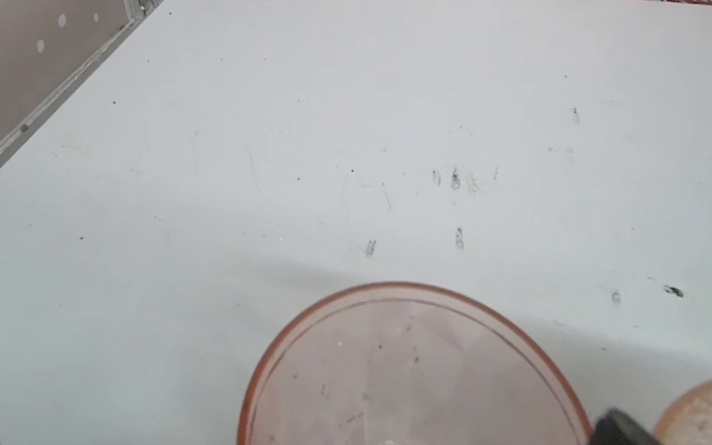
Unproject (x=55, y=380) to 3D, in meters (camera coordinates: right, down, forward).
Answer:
(-0.113, 0.054, 0.228)

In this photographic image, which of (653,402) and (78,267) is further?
(78,267)

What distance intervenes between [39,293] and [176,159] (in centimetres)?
9.3

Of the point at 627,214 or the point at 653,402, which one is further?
the point at 627,214

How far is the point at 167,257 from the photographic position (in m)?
0.268

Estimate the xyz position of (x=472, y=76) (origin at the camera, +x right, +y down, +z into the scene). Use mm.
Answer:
(70, -85, 368)

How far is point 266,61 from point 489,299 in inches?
8.05

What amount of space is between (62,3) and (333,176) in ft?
0.905

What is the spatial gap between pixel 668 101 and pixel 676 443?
0.830 feet

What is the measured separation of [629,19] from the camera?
417 millimetres

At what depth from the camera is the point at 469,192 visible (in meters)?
0.301

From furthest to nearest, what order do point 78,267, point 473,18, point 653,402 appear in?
point 473,18 > point 78,267 > point 653,402

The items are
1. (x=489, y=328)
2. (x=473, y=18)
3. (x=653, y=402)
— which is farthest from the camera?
(x=473, y=18)

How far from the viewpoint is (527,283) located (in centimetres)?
26.7

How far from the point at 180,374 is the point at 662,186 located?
0.235 metres

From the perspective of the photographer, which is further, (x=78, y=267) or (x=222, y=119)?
(x=222, y=119)

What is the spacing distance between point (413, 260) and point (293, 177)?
73 mm

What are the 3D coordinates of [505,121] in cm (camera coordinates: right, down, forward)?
(8.1, -5.4, 33.9)

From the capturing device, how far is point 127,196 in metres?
0.291

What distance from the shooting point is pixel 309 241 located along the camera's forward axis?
277mm

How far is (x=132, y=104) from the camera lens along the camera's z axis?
13.51 inches

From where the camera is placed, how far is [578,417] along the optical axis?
0.148 metres

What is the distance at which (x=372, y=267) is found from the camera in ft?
0.881
